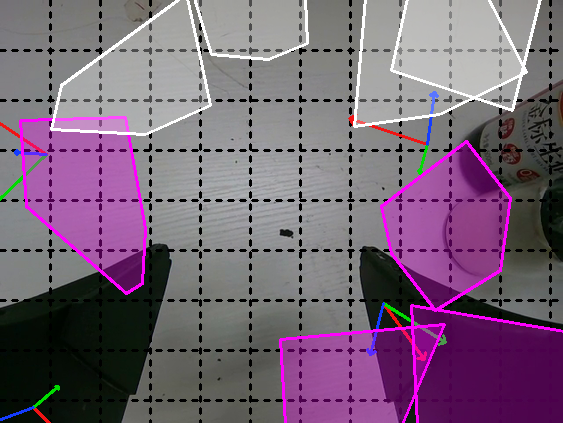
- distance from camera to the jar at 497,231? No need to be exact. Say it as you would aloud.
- Twenty-two centimetres.
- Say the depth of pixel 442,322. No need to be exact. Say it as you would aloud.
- Eight centimetres.
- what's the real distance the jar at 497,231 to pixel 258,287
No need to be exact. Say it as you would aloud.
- Sixteen centimetres.
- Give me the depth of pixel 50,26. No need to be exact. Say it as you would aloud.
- Twenty-six centimetres.
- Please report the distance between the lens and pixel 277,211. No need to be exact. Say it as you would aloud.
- Twenty-six centimetres.
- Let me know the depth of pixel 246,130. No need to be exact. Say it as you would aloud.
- Twenty-seven centimetres.
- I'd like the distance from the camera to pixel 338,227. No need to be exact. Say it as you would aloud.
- Twenty-six centimetres.
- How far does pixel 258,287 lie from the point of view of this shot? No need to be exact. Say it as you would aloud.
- Twenty-five centimetres.
